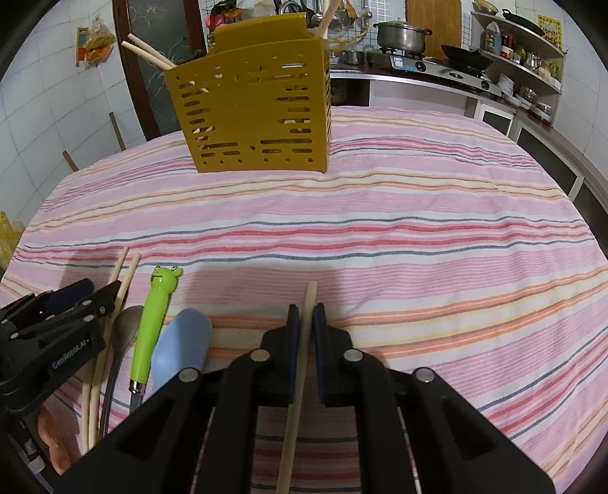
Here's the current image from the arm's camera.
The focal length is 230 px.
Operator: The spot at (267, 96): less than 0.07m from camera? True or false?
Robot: false
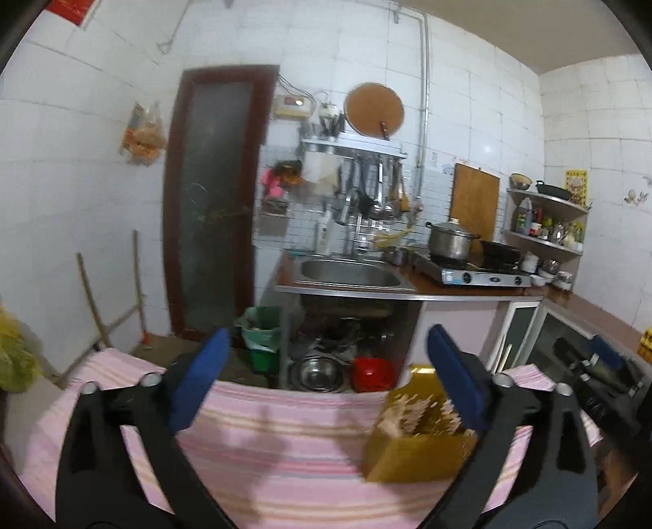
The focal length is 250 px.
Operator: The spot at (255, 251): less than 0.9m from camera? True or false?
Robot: false
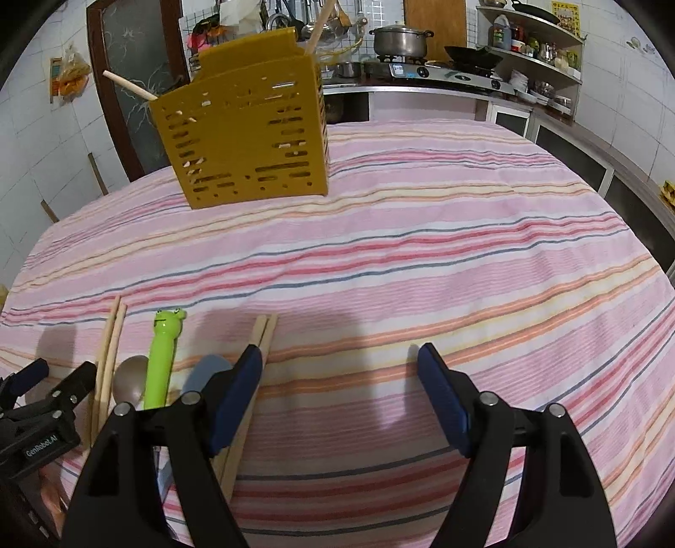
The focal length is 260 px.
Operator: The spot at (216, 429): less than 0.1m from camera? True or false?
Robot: true
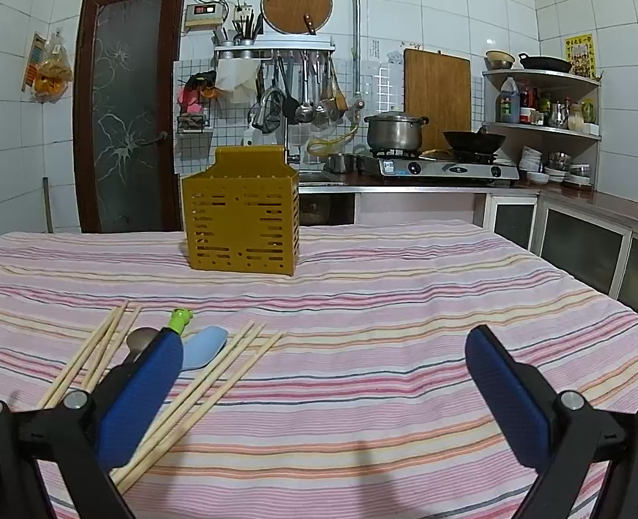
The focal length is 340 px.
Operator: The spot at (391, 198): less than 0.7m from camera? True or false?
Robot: false
